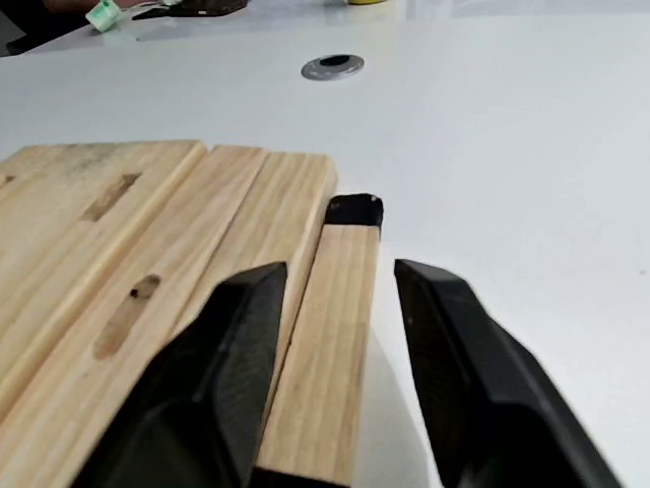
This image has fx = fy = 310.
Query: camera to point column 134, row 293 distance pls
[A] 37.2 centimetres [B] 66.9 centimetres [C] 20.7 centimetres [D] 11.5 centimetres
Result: D
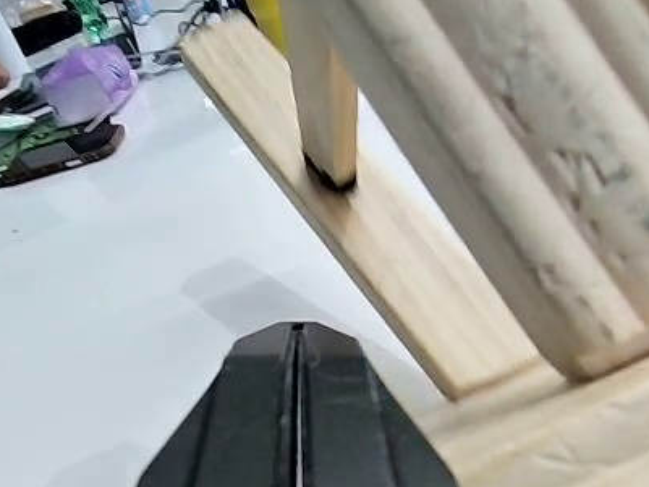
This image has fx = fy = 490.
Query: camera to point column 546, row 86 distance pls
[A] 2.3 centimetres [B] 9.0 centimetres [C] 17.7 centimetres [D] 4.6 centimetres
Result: B
